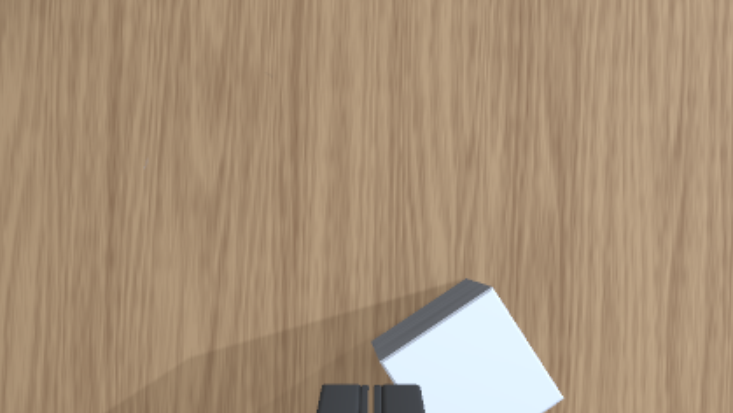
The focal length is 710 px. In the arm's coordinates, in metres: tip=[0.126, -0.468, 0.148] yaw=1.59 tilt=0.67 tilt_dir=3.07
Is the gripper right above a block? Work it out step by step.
Block: pixel (467, 371)
Going straight down, the gripper lands at: (352, 338)
Gap right in the image ≈ 0.029 m
Gap up in the image ≈ -0.004 m
Image right, in the arm's axes = (cos(yaw), sin(yaw)) = (cos(1.59), sin(1.59)) = (-0.019, 1.000)
Image up, in the arm's axes = (-sin(yaw), cos(yaw)) = (-1.000, -0.019)
Move = gap right × image right + gap up × image up = 0.029 × (-0.019, 1.000) + (-0.004) × (-1.000, -0.019) = (0.003, 0.029) m
Goal = tip + move = (0.126, -0.468) + (0.003, 0.029) = (0.129, -0.439) m
Length of the move = √(0.003² + 0.029²) = 0.029 m
Lined up (within 0.02 m)? 0.029 ≥ 0.02, so no
